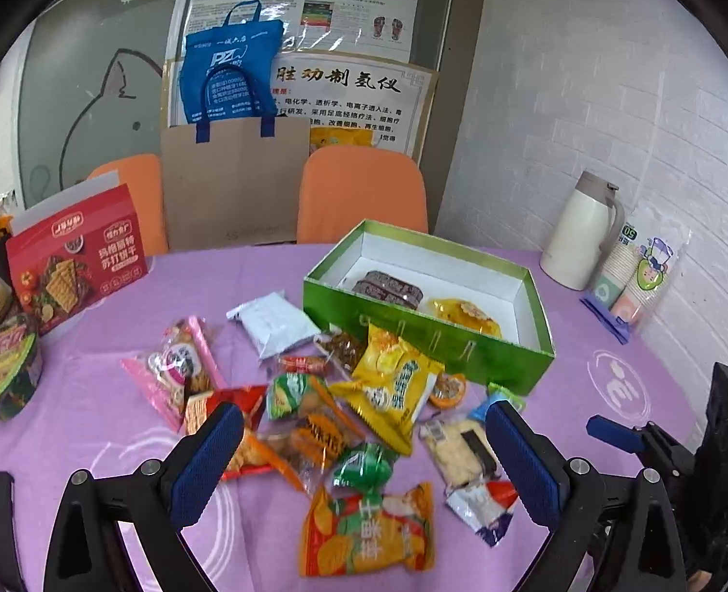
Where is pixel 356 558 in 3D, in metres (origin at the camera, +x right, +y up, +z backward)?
(-0.005, -0.166, -0.135)

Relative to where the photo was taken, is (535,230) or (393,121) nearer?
(535,230)

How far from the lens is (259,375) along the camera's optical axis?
274 mm

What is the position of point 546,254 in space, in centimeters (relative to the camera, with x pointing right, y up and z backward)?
(40.9, 10.1, -57.8)

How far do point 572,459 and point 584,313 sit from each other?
55.5cm

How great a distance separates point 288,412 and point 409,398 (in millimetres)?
98

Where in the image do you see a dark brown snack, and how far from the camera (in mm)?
(387, 286), 377 mm

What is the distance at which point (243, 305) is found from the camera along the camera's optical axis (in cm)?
33.2

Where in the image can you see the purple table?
(97,438)

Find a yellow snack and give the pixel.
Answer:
(464,312)

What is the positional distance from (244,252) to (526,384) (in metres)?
0.454

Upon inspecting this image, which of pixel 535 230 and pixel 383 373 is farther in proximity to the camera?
pixel 535 230

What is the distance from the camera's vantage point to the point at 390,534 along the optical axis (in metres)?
0.150

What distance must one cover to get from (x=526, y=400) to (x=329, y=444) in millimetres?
230

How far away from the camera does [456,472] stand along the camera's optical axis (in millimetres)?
202

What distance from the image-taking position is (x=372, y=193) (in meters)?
0.756

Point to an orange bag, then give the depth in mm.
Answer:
(368, 530), 153 mm

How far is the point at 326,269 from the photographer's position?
1.166 ft

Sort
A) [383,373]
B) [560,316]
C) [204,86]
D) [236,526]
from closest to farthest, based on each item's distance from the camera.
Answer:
[236,526] < [383,373] < [560,316] < [204,86]

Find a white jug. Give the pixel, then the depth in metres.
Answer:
(578,232), 0.489 metres

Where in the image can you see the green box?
(441, 339)

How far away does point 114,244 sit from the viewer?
1.029 feet

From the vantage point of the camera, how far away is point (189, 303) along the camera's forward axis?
1.136 feet
